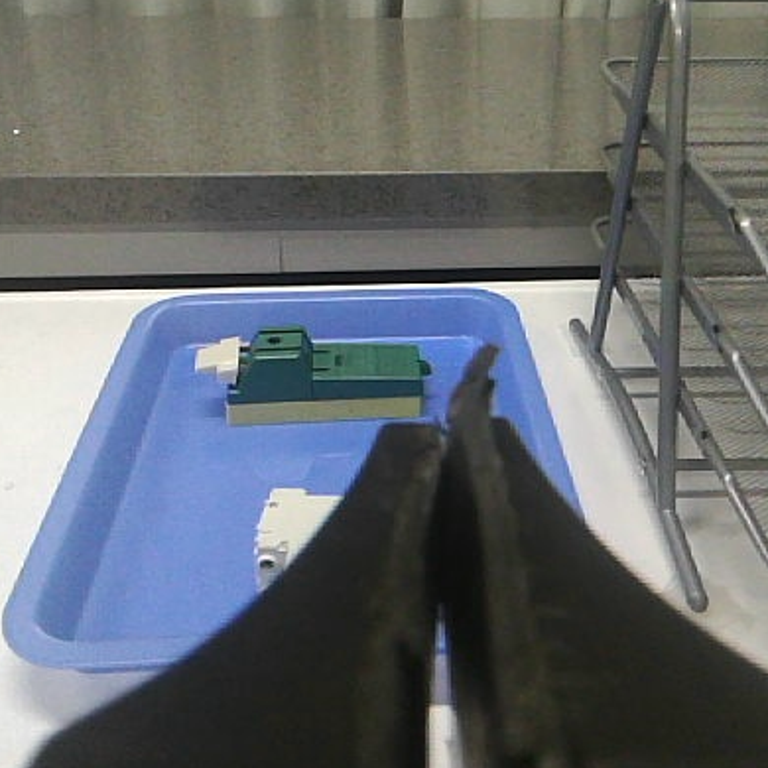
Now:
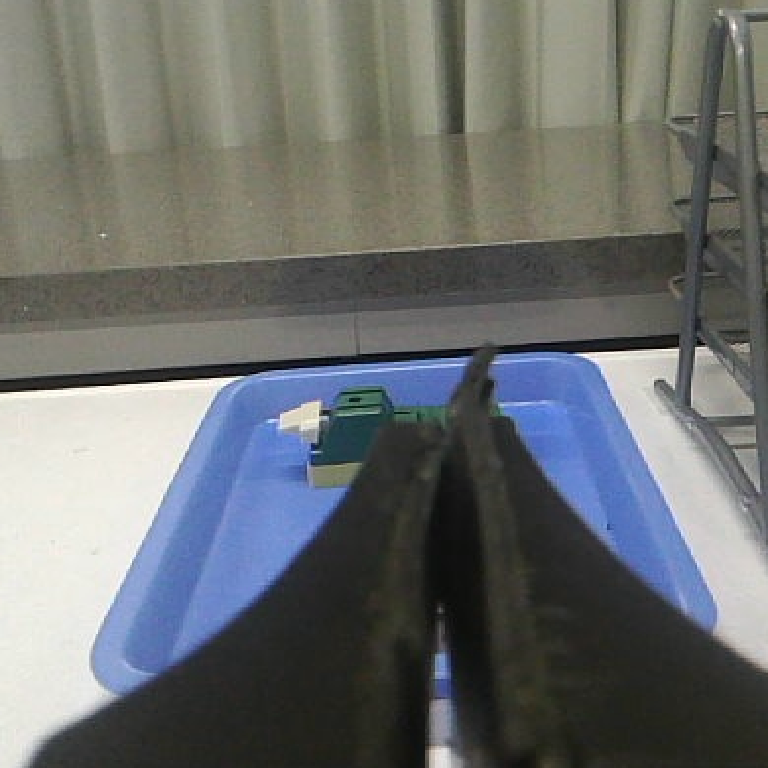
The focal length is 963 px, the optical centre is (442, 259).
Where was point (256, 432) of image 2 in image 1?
[173, 360]
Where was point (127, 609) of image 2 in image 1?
[38, 567]
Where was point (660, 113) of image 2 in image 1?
[602, 10]
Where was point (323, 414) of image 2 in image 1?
[242, 351]
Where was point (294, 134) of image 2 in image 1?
[223, 6]
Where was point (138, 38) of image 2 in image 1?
out of view
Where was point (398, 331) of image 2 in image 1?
[322, 251]
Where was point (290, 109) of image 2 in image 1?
out of view
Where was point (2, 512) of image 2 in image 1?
out of view
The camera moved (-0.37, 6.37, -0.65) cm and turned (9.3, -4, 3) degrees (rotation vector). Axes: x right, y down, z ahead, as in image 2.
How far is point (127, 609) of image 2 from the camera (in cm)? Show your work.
Same point in image 1: (38, 567)
Lens distortion: small
Without the rotation = (38, 567) rotated by (-9.3, 4, -3) degrees = (111, 760)
Shift in y = 760 - 609 = 151 px
Pixels from centre = 760 - 259 = 501 px
Depth = (focal length × move down - pixels from centre × move ahead) / shift = (963 × 6.37 - 501 × (-0.65)) / 151 = (6134.31 - (-325.65)) / 151 = 6459.96 / 151 = 42.8 cm
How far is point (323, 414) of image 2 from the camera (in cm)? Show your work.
Same point in image 1: (242, 351)
Lens distortion: small
Without the rotation = (242, 351) rotated by (-9.3, 4, -3) degrees = (316, 519)
Shift in y = 519 - 414 = 105 px
Pixels from centre = 519 - 259 = 260 px
Depth = (focal length × move down - pixels from centre × move ahead) / shift = (963 × 6.37 - 260 × (-0.65)) / 105 = (6134.31 - (-169)) / 105 = 6303.31 / 105 = 60.0 cm
